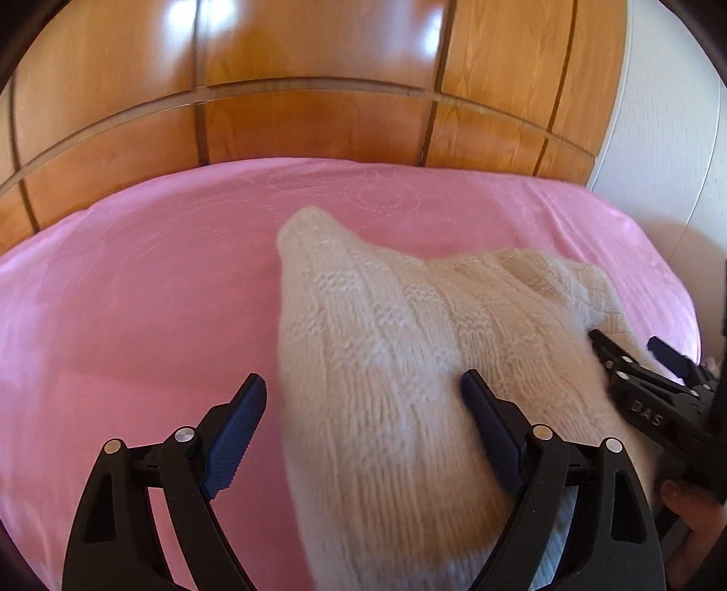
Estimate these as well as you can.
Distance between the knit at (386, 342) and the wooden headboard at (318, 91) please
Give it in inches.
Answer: Around 16.4 in
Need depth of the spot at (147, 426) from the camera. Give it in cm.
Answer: Around 11.1 cm
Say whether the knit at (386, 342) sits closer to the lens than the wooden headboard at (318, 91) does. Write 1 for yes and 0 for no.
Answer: 1
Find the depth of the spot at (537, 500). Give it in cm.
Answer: Around 4.4 cm
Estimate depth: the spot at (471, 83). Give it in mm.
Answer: Around 409 mm
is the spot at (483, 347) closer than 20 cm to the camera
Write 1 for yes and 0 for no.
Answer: 1
